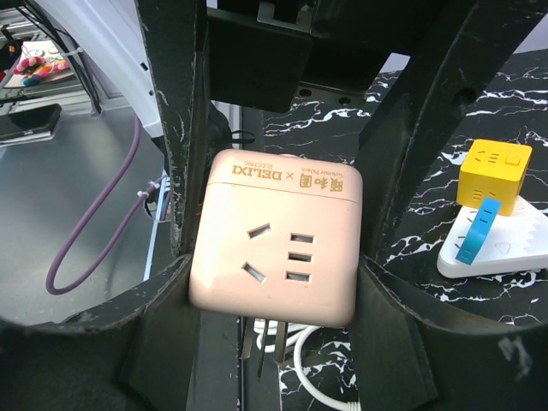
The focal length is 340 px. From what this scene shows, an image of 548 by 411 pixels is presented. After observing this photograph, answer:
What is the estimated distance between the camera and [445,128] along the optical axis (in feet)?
0.36

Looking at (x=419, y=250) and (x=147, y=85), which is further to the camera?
(x=419, y=250)

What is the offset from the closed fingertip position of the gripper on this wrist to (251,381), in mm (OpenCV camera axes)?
(-26, 167, 211)

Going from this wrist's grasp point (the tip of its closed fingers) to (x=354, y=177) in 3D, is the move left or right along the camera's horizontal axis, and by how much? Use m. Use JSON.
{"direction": "right", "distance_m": 0.029}

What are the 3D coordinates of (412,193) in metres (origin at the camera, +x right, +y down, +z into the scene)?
(0.049, -0.006, 0.123)

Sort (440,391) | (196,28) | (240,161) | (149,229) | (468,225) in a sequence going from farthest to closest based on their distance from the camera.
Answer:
(149,229)
(468,225)
(240,161)
(196,28)
(440,391)

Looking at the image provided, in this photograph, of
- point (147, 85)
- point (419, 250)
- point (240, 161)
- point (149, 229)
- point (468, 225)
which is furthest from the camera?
point (149, 229)

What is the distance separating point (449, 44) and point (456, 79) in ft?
0.04

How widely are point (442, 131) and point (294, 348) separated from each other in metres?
0.30

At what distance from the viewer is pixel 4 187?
591mm

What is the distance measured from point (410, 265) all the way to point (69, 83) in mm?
822

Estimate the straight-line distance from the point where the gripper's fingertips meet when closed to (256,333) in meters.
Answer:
0.26

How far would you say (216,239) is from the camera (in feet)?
0.36

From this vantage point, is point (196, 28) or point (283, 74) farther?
point (283, 74)

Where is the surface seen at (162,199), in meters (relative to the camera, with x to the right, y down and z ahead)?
(-0.180, -0.014, 0.523)

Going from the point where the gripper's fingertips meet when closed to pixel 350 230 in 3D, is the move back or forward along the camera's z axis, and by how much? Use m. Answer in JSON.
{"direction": "back", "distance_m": 0.035}

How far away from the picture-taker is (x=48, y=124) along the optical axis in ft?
2.20

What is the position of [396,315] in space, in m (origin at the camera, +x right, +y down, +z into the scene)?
(0.027, 0.024, 0.075)

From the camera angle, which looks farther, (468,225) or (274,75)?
(468,225)

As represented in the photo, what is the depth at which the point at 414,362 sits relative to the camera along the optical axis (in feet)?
0.21

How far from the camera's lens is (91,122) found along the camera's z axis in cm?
66.8

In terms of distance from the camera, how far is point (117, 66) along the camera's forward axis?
13.39 inches

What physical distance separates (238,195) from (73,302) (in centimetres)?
43.0

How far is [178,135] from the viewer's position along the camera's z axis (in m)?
0.11

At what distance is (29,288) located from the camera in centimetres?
45.9

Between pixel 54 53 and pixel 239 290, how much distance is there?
3.293 ft

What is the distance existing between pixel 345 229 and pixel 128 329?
7.3 centimetres
